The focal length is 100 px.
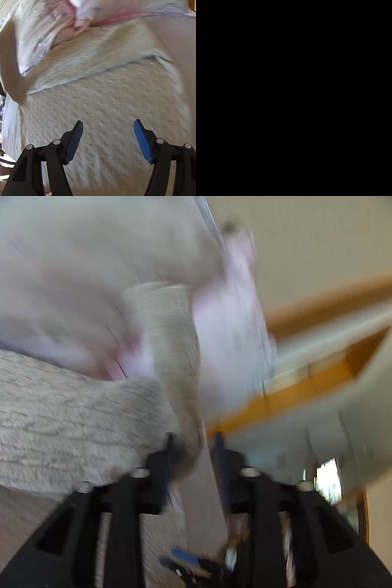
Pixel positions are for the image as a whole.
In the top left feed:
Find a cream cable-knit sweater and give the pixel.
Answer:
[105, 104]

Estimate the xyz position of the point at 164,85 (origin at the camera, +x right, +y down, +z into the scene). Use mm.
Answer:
(110, -21, 142)

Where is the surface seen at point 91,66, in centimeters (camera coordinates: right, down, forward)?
(-1.4, -6.7, 20.7)

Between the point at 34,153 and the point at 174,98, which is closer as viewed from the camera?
the point at 34,153

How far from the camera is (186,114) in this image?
0.372ft

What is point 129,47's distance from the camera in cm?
18.8

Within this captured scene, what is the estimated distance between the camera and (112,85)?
0.180 metres

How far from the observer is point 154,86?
0.491 ft

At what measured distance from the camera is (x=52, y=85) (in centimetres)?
23.8

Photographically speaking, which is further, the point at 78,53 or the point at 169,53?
the point at 78,53

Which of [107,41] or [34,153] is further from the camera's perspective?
[107,41]

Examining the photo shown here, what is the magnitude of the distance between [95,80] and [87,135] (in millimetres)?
106

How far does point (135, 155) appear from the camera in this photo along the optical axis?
4.96 inches

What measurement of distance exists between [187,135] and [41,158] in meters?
0.189

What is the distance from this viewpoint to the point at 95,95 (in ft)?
0.612

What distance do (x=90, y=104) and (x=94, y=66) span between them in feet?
0.256

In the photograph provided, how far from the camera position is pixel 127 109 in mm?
157

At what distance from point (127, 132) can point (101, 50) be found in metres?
0.176
